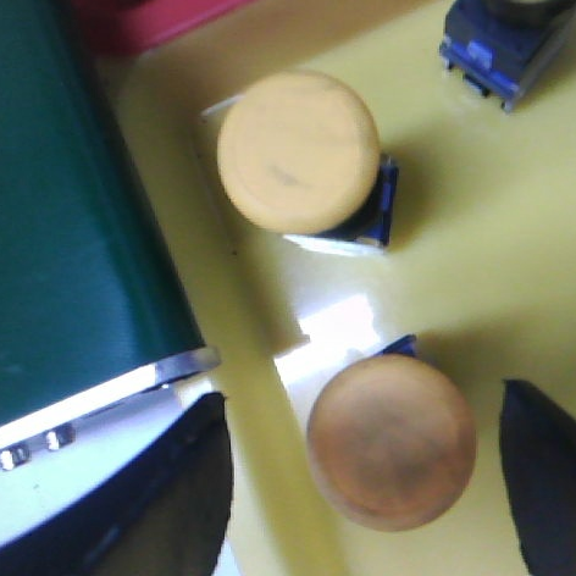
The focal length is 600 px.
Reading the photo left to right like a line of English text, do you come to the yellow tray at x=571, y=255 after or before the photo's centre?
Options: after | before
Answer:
after
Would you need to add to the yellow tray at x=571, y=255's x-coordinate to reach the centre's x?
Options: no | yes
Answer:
no
